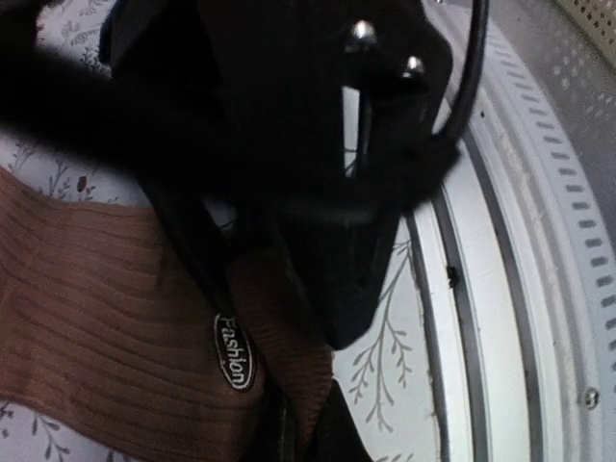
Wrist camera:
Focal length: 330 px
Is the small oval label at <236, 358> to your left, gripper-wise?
yep
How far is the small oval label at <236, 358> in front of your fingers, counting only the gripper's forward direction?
0.6 centimetres
